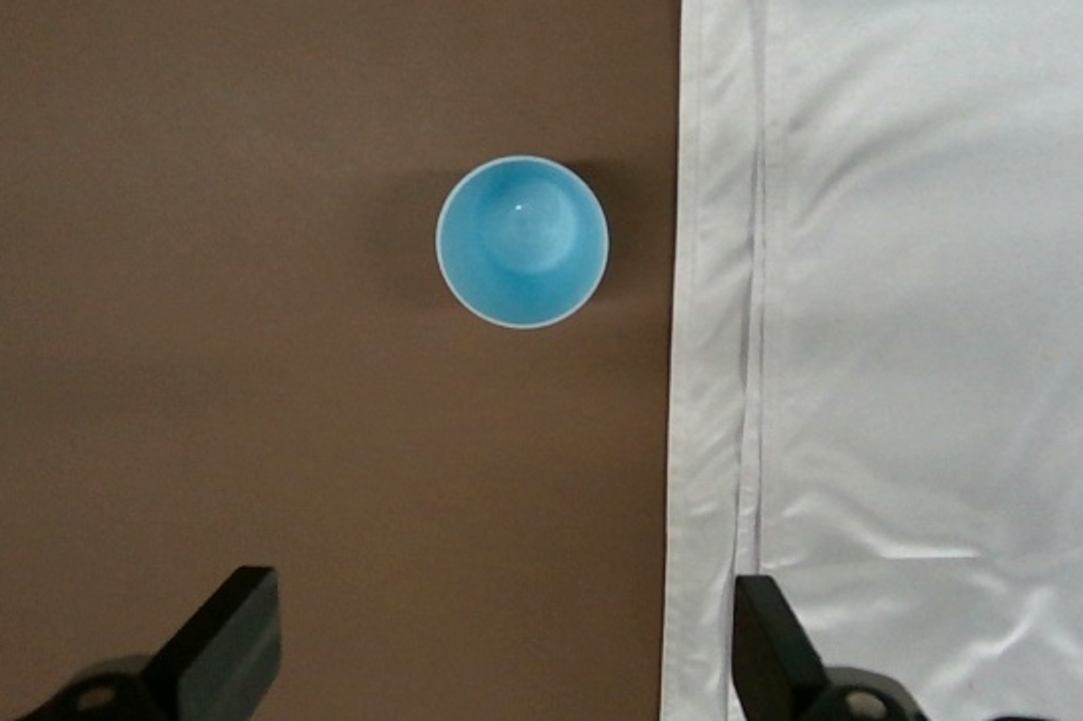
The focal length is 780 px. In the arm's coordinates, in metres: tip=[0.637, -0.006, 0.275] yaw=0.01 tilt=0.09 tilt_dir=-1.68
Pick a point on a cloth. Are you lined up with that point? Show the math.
Cloth: at (930, 380)
Spot straight below the gripper: (542, 339)
Error right in the picture ≈ 0.220 m
Error up in the picture ≈ -0.028 m
Picture right, in the arm's axes = (cos(yaw), sin(yaw)) = (cos(0.01), sin(0.01)) = (1.000, 0.010)
Picture up, in the arm's axes = (-sin(yaw), cos(yaw)) = (-0.010, 1.000)
Move = error right * picture right + error up * picture up = 0.220 * (1.000, 0.010) + (-0.028) * (-0.010, 1.000) = (0.220, -0.026) m
New position = tip + move = (0.637, -0.006) + (0.220, -0.026) = (0.857, -0.032) m
Length of the move = sqrt(0.220^2 + (-0.026)^2) = 0.222 m
Lined up (within 0.02 m)? 0.222 >= 0.02, so no
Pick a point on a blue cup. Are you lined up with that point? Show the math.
Blue cup: at (520, 244)
Spot straight below the gripper: (542, 339)
Error right in the picture ≈ -0.010 m
Error up in the picture ≈ 0.054 m
Picture right, in the arm's axes = (cos(yaw), sin(yaw)) = (cos(0.01), sin(0.01)) = (1.000, 0.010)
Picture up, in the arm's axes = (-sin(yaw), cos(yaw)) = (-0.010, 1.000)
Move = error right * picture right + error up * picture up = -0.010 * (1.000, 0.010) + 0.054 * (-0.010, 1.000) = (-0.011, 0.054) m
New position = tip + move = (0.637, -0.006) + (-0.011, 0.054) = (0.626, 0.048) m
Length of the move = sqrt((-0.011)^2 + 0.054^2) = 0.055 m
Lined up (within 0.02 m)? 0.055 >= 0.02, so no
